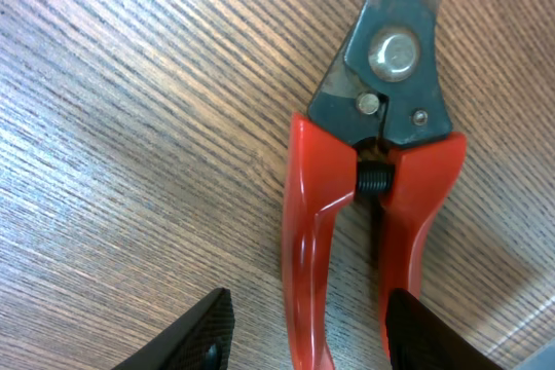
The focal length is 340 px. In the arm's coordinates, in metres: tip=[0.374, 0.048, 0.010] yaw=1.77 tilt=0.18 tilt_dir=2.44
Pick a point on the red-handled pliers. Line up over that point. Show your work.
Red-handled pliers: pixel (377, 106)
Going straight down, the gripper lands at: (307, 290)
Error right in the image ≈ 0.018 m
Error up in the image ≈ 0.054 m
Image right, in the arm's axes = (cos(yaw), sin(yaw)) = (cos(1.77), sin(1.77)) = (-0.198, 0.980)
Image up, in the arm's axes = (-sin(yaw), cos(yaw)) = (-0.980, -0.198)
Move = error right × image right + error up × image up = 0.018 × (-0.198, 0.980) + 0.054 × (-0.980, -0.198) = (-0.056, 0.007) m
New position = tip + move = (0.374, 0.048) + (-0.056, 0.007) = (0.318, 0.055) m
Distance to move = √((-0.056)² + 0.007²) = 0.056 m
Lined up already (within 0.02 m)? 0.056 ≥ 0.02, so no
